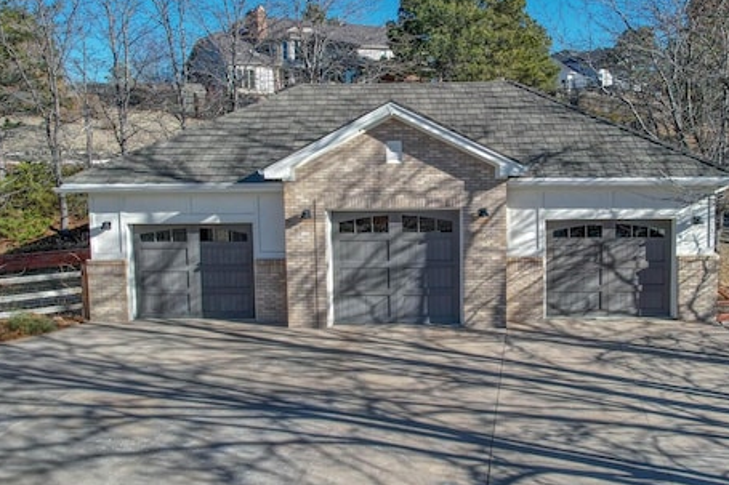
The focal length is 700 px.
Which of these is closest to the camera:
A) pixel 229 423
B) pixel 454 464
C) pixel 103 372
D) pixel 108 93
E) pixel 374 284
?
pixel 454 464

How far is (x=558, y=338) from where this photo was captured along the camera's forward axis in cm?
1223

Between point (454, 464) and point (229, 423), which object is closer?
point (454, 464)

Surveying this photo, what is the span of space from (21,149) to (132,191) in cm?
1268

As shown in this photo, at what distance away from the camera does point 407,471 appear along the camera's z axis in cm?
713

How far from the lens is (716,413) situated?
8608 millimetres

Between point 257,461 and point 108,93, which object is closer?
point 257,461

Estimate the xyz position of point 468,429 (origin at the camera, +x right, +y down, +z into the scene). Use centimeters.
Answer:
(123, 221, 822)

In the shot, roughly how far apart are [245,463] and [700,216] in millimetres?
9841

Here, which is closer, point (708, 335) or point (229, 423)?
point (229, 423)

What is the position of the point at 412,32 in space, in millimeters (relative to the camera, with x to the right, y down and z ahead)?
(1977, -8557, 28491)

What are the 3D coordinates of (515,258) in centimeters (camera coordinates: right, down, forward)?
(290, 31, 1331)

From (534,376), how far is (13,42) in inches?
768

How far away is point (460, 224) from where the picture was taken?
1282 centimetres

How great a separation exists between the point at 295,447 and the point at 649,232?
8.64 metres

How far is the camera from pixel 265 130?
1520 centimetres

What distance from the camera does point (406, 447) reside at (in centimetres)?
773

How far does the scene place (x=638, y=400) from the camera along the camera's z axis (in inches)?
358

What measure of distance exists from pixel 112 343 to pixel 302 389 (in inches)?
175

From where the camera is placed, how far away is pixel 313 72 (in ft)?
88.1

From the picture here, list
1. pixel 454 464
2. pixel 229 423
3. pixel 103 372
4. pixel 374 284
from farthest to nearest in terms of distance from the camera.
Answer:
pixel 374 284 → pixel 103 372 → pixel 229 423 → pixel 454 464

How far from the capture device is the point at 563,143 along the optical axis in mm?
13998

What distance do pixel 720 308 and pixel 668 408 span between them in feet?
19.2
